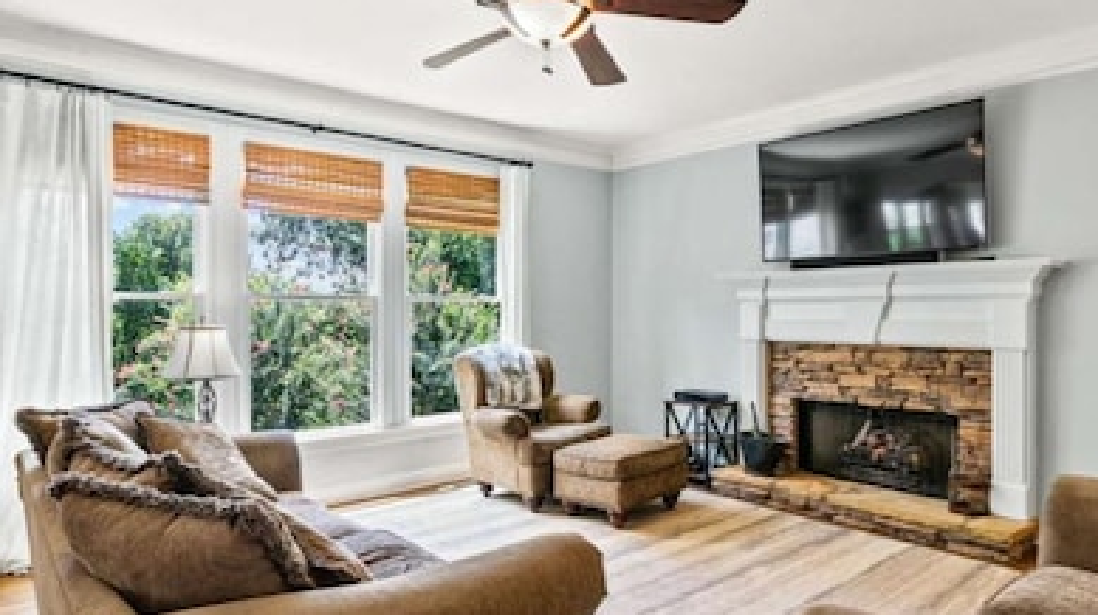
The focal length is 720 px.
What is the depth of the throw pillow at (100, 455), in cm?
171.2
